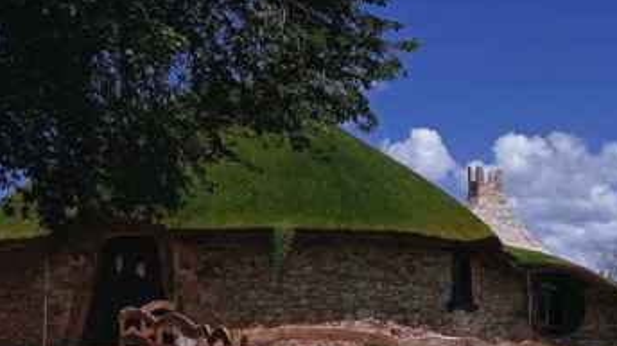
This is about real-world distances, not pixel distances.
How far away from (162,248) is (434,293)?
647 cm

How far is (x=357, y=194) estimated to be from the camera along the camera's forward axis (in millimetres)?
27238

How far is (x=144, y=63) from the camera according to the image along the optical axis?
12268 millimetres

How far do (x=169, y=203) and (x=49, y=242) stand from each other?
12.7 metres

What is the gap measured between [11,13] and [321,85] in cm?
443

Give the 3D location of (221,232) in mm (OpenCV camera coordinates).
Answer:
(-1916, 1312, 26042)

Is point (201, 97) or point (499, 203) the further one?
point (499, 203)

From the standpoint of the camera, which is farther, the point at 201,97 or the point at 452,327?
the point at 452,327

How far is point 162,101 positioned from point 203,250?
13.3m

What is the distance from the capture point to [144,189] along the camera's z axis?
14.3 meters

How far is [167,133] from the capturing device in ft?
44.3

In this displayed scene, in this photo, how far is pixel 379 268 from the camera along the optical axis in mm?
26845

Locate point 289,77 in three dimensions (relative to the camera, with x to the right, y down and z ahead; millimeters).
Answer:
(-219, -1125, 13934)

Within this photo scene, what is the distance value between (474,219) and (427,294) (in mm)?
2793

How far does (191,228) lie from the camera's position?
2591cm

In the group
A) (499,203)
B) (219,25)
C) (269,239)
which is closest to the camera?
(219,25)

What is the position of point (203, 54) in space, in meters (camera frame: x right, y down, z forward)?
(-1.18, -1.33, 13.36)

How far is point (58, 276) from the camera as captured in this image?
2703 cm

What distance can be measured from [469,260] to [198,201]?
22.8 ft

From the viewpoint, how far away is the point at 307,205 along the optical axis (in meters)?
26.5

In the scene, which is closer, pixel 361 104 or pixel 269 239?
pixel 361 104

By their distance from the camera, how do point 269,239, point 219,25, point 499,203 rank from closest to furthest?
point 219,25, point 269,239, point 499,203

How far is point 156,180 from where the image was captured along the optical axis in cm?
1403
